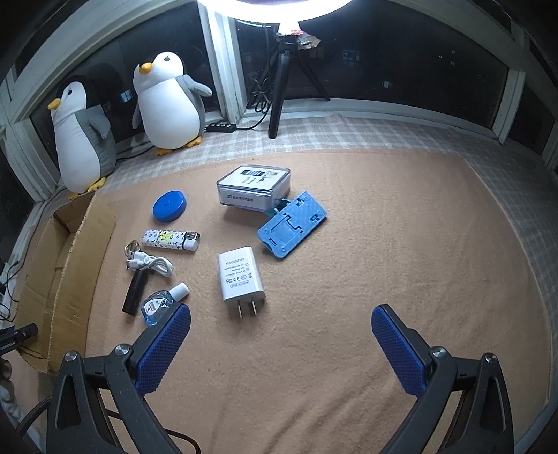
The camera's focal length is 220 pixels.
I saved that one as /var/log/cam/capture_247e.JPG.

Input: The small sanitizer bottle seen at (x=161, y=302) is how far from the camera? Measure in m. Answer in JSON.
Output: {"answer_m": 0.177}
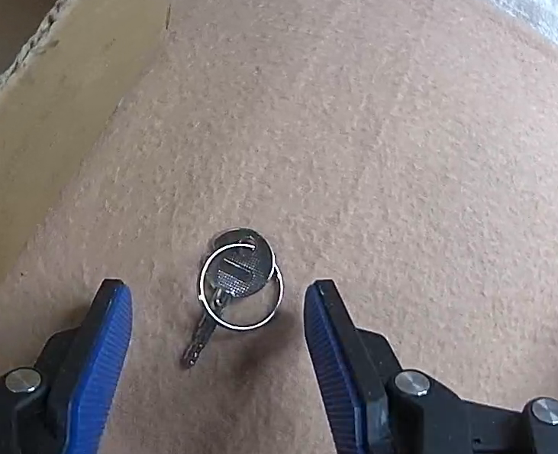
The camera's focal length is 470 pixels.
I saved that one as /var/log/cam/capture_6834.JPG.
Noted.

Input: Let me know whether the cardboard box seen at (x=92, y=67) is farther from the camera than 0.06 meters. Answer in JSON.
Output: {"answer": true}
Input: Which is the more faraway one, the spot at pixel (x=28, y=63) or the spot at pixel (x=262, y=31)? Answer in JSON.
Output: {"answer": "spot at pixel (x=262, y=31)"}
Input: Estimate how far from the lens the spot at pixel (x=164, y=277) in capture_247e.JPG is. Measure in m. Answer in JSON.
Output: {"answer_m": 0.211}
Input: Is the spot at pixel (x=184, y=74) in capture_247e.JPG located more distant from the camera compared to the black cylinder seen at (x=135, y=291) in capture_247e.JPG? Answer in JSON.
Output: {"answer": true}
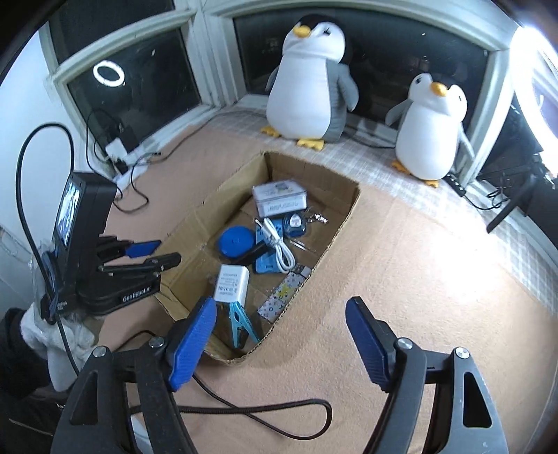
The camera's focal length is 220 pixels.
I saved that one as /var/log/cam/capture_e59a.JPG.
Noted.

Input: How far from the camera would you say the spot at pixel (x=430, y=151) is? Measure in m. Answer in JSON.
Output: {"answer_m": 0.281}
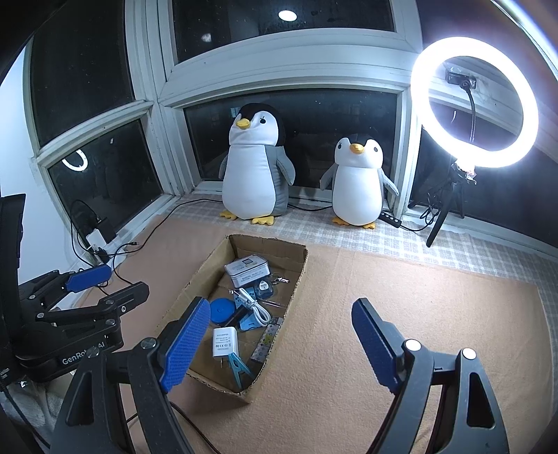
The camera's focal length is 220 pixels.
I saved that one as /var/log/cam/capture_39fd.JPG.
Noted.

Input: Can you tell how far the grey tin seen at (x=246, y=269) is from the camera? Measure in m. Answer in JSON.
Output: {"answer_m": 0.349}
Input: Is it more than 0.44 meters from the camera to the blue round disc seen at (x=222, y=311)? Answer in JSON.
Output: {"answer": false}
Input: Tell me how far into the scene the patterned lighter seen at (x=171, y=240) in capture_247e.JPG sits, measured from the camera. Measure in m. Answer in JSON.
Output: {"answer_m": 0.226}
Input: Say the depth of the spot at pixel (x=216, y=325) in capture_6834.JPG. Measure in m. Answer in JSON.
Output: {"answer_m": 0.131}
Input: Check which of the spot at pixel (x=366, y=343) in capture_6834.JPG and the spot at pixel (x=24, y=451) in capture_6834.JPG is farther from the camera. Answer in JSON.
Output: {"answer": "spot at pixel (x=366, y=343) in capture_6834.JPG"}
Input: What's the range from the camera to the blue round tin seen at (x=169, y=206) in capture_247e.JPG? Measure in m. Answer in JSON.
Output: {"answer_m": 0.254}
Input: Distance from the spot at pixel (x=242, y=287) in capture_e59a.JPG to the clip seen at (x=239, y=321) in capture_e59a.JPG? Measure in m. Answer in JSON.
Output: {"answer_m": 0.041}
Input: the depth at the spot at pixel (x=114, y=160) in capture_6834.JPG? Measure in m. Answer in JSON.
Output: {"answer_m": 0.139}
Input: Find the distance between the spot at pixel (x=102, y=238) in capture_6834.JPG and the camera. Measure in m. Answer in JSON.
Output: {"answer_m": 0.133}
